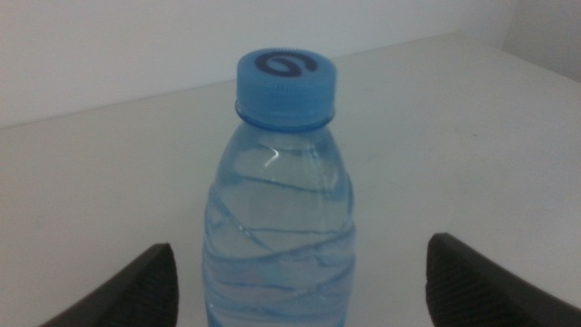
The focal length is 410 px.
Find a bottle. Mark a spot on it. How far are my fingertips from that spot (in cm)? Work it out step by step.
Where the fingertips would meet: at (304, 270), depth ≈ 11.9 cm
Bottle: at (279, 257), depth ≈ 28.4 cm
Ahead = object depth − fingertip depth = 28.4 − 11.9 = 16.5 cm
Right of the fingertips ≈ -1.2 cm
Down from the fingertips ≈ 3.4 cm
Straight-line distance = √(ahead² + right² + down²) = √(16.5² + (-1.2)² + 3.4²) = 16.9 cm
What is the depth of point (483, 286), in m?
0.089
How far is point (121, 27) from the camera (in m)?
0.384
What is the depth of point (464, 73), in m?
0.570
